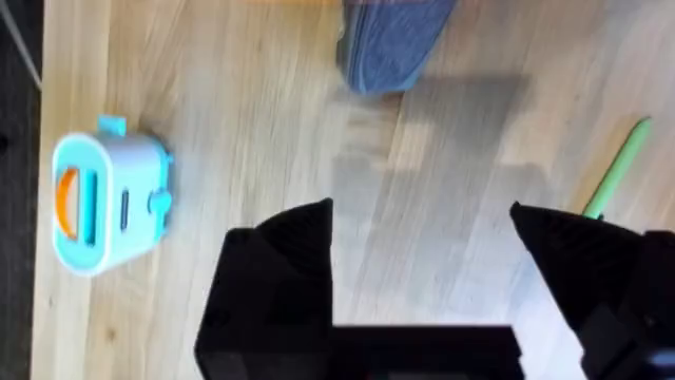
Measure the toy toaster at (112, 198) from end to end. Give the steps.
Actual size ≈ 14.2 cm
Edge pixels: (112, 116), (112, 266)
Size in the image = 266 - 116 = 150 px
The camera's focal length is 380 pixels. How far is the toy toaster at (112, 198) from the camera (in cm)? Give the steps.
Distance from the camera = focal length × actual size / size in the image = 380 × 14.2 / 150 = 36.0 cm
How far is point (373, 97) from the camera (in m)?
0.359
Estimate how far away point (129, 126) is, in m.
0.428
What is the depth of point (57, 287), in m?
0.495
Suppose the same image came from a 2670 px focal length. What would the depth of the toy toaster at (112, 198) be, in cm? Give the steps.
Distance from the camera = focal length × actual size / size in the image = 2670 × 14.2 / 150 = 252.8 cm
